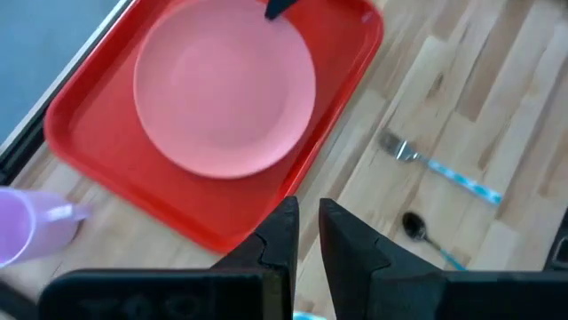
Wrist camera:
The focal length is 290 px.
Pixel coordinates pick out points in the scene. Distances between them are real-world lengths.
Going straight from the point at (29, 76) to the point at (66, 111) covers 1.226 meters.
The point at (120, 157) appears at a camera distance of 0.410 meters.
The image puts the point at (178, 17) at a depth of 0.402 meters.
